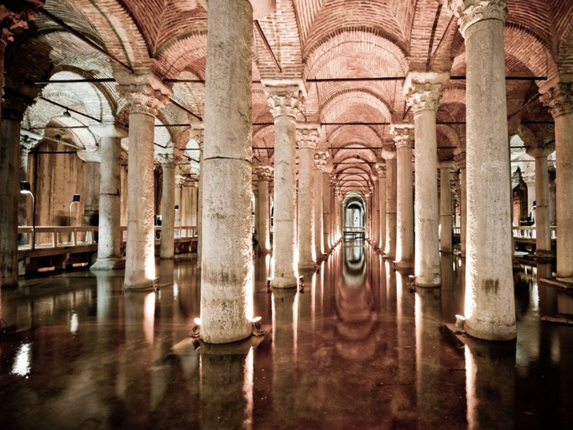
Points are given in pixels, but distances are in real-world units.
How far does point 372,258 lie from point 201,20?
12.0 meters

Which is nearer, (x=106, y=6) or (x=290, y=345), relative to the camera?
(x=290, y=345)

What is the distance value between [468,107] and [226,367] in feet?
14.6

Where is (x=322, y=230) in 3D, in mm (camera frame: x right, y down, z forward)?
(1845, 789, 16995)

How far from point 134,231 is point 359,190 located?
121 feet

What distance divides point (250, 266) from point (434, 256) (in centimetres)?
551

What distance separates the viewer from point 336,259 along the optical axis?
50.7 ft

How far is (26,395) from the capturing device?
3.01 metres

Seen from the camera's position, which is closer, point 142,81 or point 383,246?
point 142,81

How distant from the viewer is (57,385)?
319 cm

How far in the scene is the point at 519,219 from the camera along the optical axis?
26.7 meters

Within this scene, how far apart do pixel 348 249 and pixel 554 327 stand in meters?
17.8

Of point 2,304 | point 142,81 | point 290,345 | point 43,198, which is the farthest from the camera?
point 43,198

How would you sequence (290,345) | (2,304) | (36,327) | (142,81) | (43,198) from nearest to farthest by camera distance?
(290,345) < (36,327) < (2,304) < (142,81) < (43,198)

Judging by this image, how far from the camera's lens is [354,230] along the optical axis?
206 ft

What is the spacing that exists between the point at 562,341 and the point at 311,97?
9373mm

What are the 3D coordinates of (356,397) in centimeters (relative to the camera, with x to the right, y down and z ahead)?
(60, 157, 287)

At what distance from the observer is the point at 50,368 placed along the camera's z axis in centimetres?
363

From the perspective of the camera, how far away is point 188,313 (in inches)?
233

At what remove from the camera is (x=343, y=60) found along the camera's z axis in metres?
10.8

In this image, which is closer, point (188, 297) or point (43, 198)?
point (188, 297)

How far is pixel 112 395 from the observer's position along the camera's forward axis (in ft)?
9.76

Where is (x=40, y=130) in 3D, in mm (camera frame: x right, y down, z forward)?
(-9792, -3363, 13569)
